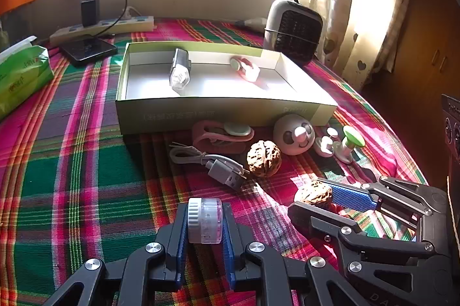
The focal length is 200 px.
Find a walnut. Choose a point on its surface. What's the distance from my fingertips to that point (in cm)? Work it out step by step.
Where the fingertips would meet: at (203, 210), depth ≈ 13.1 cm
Walnut: at (264, 156), depth ≈ 14.5 cm
Ahead = object depth - fingertip depth = 14.5 - 13.1 = 1.4 cm
Right of the fingertips ≈ 4.5 cm
Down from the fingertips ≈ -3.6 cm
Distance = √(ahead² + right² + down²) = √(1.4² + 4.5² + (-3.6)²) = 5.9 cm
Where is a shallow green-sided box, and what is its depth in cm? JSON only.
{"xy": [148, 74], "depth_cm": 23.3}
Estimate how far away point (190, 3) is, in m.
0.47
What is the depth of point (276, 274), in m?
0.06
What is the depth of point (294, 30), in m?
0.30
